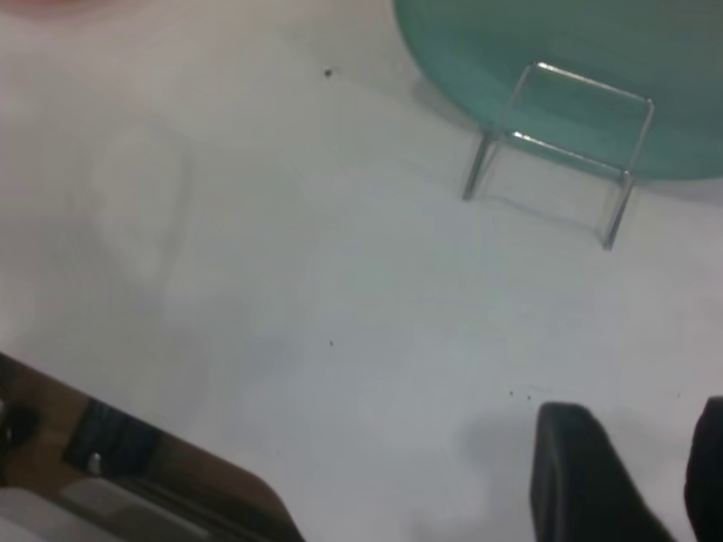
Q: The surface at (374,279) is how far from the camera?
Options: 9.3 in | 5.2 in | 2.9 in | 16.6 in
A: 16.6 in
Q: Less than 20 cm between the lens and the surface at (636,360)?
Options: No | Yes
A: No
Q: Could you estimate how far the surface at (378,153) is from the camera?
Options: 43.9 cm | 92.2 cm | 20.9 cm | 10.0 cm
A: 43.9 cm
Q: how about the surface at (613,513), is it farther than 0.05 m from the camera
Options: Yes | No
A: Yes
